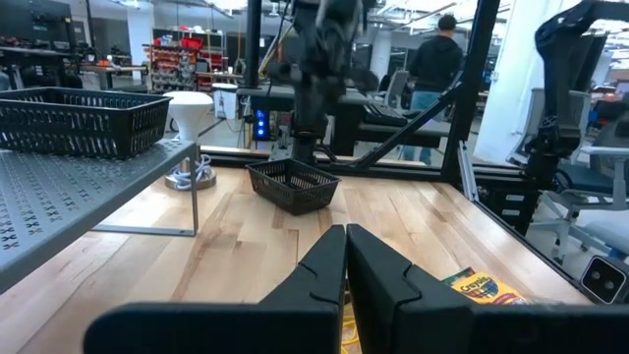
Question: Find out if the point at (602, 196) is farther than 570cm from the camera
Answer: no

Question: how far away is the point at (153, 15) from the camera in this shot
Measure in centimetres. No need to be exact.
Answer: approx. 400cm

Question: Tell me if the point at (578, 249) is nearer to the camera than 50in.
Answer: no

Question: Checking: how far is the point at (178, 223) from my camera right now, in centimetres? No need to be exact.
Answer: approx. 49cm

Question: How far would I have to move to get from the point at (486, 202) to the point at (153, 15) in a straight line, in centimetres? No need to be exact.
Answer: approx. 459cm

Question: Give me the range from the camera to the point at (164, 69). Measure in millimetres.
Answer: approx. 4172mm

